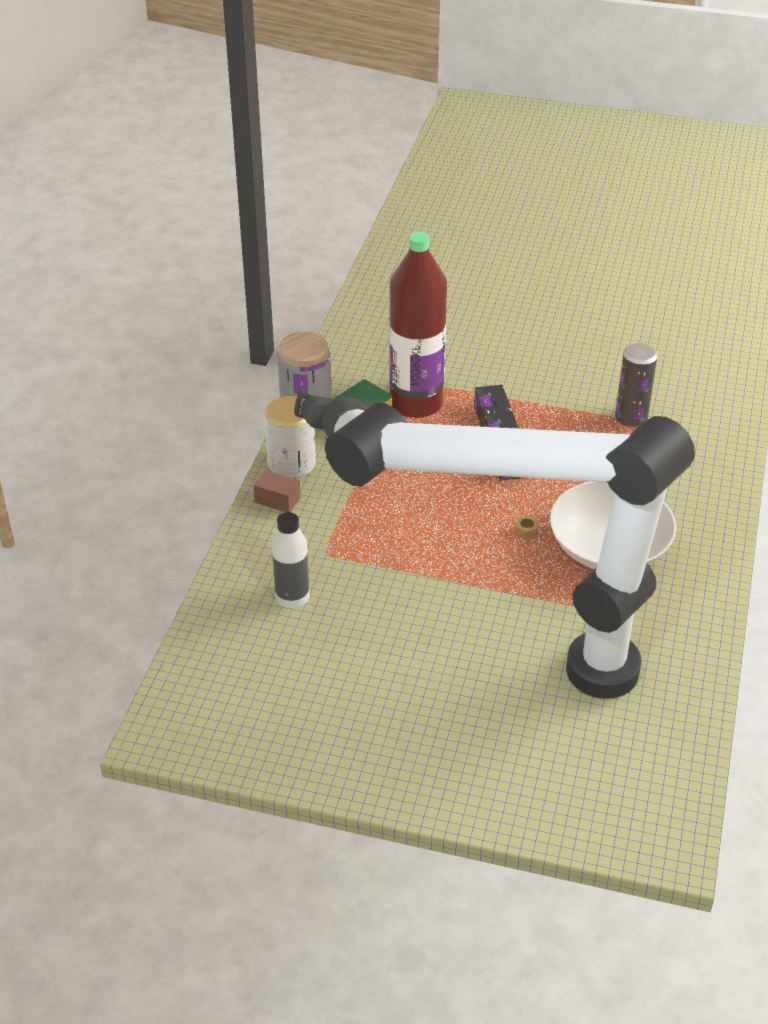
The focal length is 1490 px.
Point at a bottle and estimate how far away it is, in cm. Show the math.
Position in the image: (417, 331)
Opposite edges: (390, 324), (445, 325)
Size in the image = √((445 - 390)² + (325 - 324)²) = 55 px
Actual size ≈ 8.5 cm
Distance = focal length · actual size / size in the image = 1490 · 8.5 / 55 = 230.3 cm
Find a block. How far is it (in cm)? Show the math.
Position in the image: (277, 491)
Opposite edges: (254, 484), (300, 498)
Size in the image = √((300 - 254)² + (498 - 484)²) = 48 px
Actual size ≈ 7.3 cm
Distance = focal length · actual size / size in the image = 1490 · 7.3 / 48 = 226.6 cm
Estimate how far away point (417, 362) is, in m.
2.326
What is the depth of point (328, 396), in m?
2.376
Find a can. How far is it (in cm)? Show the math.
Position in the image: (635, 384)
Opposite edges: (630, 426), (642, 343)
Size in the image = √((642 - 630)² + (426 - 343)²) = 84 px
Actual size ≈ 13.8 cm
Distance = focal length · actual size / size in the image = 1490 · 13.8 / 84 = 244.8 cm
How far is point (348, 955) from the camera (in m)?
2.557
